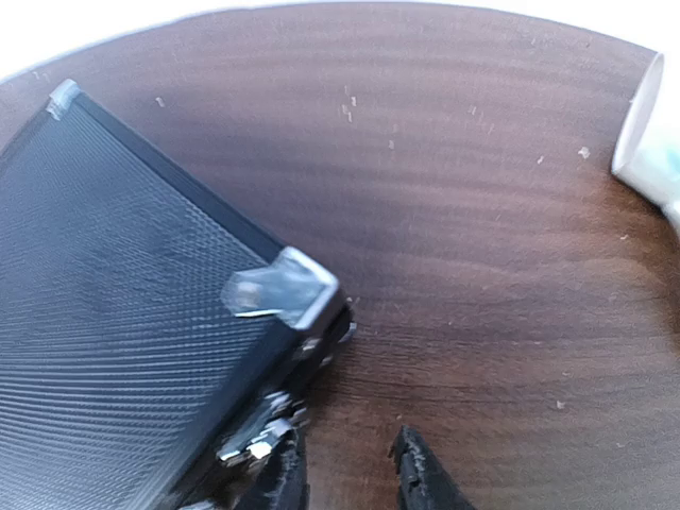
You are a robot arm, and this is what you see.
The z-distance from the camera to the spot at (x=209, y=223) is 10.1 cm.
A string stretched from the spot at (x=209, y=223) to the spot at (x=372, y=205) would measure 8.8 cm.
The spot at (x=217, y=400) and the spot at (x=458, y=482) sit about 5.8 cm from each other.
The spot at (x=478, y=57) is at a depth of 21.3 cm.
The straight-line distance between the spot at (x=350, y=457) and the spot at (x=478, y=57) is 24.9 cm.
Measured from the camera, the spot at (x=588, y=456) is 11.0 cm away.
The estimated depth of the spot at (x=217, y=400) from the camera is 7.8 cm.
